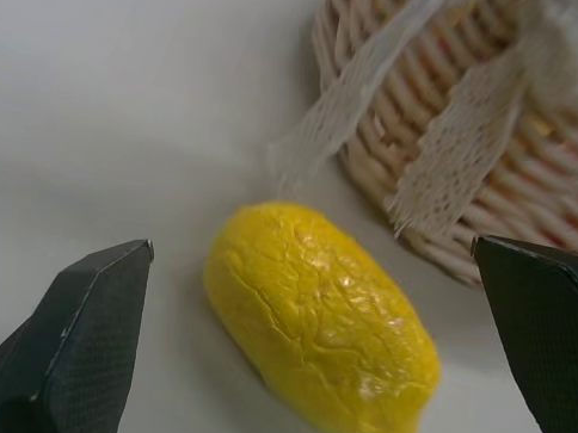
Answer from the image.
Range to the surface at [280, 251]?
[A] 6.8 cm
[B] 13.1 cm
B
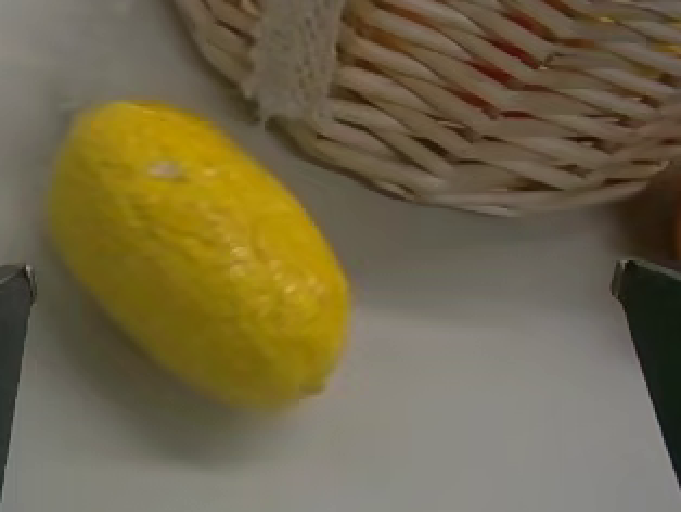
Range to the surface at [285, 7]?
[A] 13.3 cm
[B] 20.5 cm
B
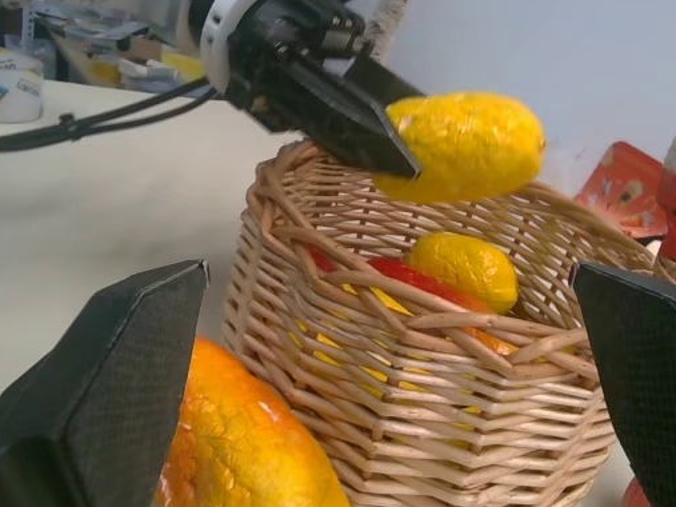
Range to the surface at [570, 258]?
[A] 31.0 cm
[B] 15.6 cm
A
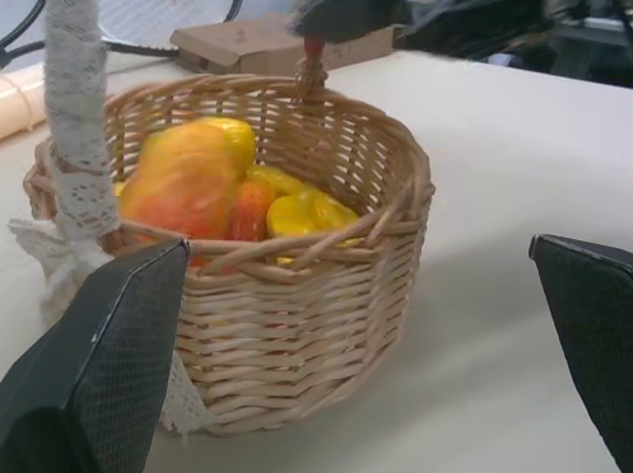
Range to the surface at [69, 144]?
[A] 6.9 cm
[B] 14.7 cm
B
